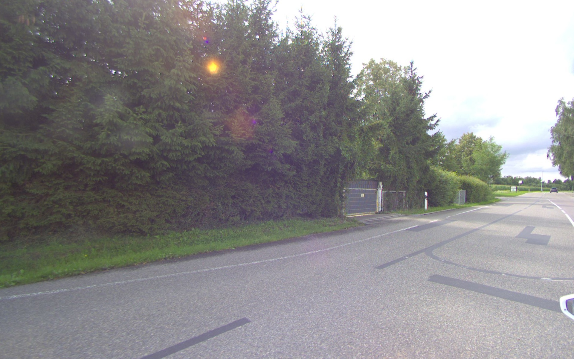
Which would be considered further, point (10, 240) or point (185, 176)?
point (185, 176)

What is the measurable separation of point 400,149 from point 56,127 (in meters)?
16.0

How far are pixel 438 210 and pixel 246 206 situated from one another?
39.7 feet

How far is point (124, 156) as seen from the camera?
22.0ft

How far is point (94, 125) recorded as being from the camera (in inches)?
248

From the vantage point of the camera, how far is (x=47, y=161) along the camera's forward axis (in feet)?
19.9

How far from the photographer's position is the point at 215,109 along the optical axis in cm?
853

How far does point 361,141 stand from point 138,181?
32.6ft

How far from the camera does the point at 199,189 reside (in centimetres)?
898

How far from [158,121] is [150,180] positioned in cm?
150

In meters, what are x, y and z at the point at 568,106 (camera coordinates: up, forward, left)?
(12.66, 51.66, -48.99)

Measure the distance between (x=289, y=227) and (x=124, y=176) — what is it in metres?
5.31

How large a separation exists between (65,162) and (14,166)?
885mm

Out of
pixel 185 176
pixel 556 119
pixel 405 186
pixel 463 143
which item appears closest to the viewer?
pixel 185 176

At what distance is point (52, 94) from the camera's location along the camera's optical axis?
647 cm

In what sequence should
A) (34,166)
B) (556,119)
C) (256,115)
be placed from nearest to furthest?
(34,166) → (256,115) → (556,119)

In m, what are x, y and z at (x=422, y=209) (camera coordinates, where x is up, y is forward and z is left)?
(-1.55, 16.98, -7.70)

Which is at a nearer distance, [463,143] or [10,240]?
[10,240]

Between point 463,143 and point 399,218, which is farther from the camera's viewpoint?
point 463,143

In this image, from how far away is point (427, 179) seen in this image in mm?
19849

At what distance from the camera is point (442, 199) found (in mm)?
22334

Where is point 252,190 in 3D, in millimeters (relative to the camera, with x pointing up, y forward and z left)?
(-274, 10007, 1258)

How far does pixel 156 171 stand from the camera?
7.50 metres
